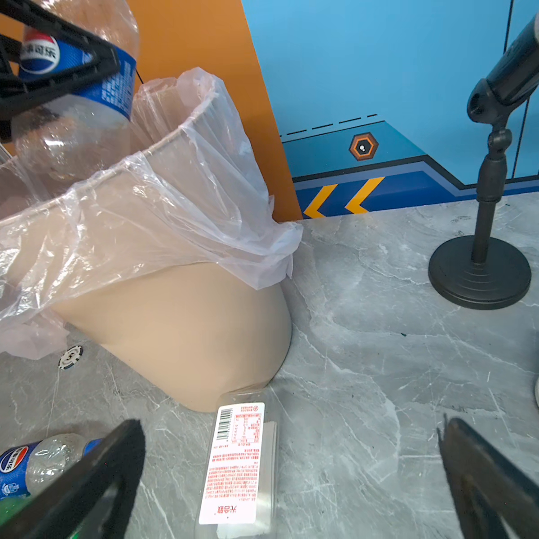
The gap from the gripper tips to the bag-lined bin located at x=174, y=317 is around 18.4 cm.
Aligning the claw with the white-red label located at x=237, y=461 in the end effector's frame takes 4.7 cm left and 19.3 cm down.
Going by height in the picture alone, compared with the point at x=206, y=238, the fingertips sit lower.
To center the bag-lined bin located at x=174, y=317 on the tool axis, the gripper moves 9.4 cm left and 6.5 cm down.
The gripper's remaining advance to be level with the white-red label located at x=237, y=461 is 11.0 cm.
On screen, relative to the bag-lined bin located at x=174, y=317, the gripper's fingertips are lower.
